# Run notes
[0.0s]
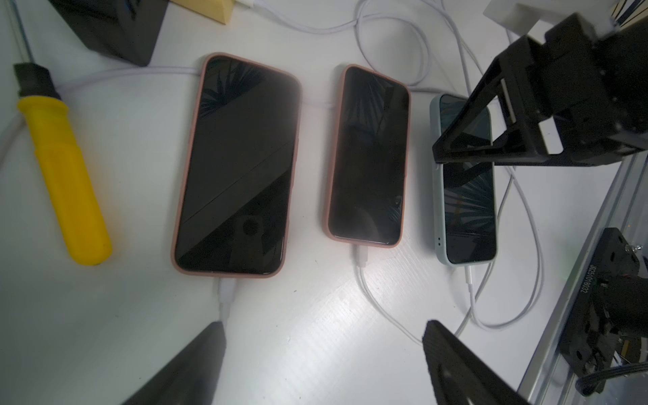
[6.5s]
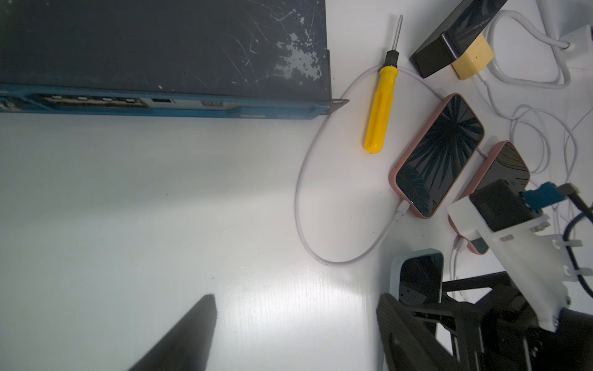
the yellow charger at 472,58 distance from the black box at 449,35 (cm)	7.3
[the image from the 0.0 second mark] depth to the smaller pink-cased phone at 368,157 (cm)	19.9
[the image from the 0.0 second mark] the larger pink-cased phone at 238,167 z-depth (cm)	16.1
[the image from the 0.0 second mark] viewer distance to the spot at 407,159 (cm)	21.4
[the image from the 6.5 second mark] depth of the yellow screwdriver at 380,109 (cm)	22.8
